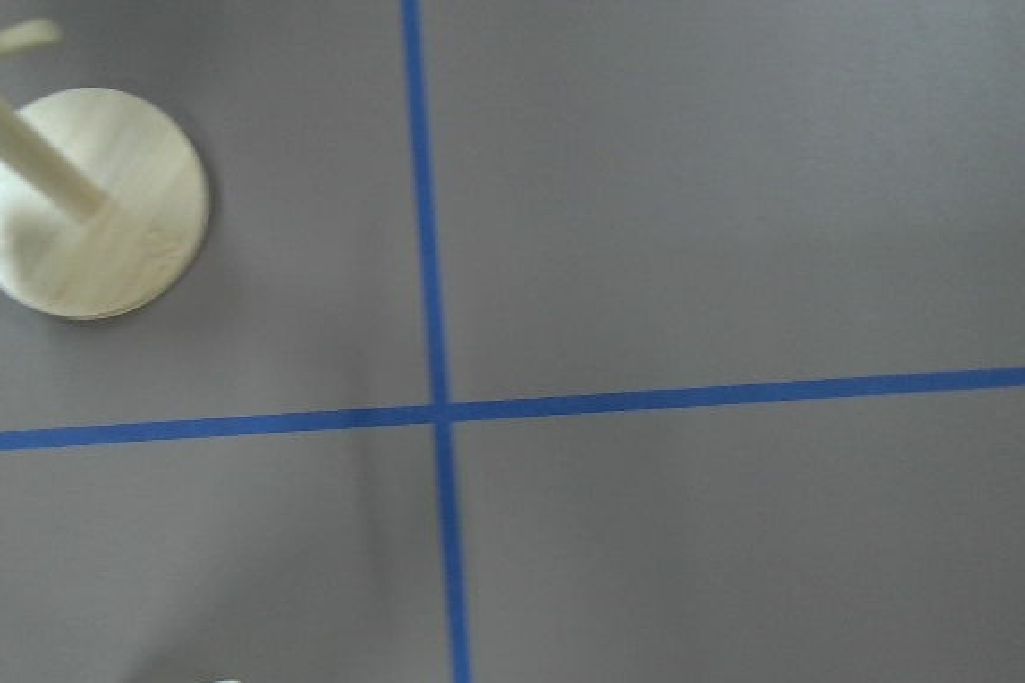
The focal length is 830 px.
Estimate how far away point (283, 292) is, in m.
0.446
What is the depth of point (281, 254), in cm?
44.8
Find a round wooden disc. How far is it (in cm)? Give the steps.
Location: (101, 267)
Opposite edges: (8, 293), (169, 118)
Span in pixels = √((169 − 8)² + (293 − 118)²) = 238 px
True span ≈ 12.8 cm
Distance from the camera = focal length × true span ÷ span in pixels = 830 × 12.8 ÷ 238 = 44.6 cm
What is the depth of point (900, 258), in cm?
43.7
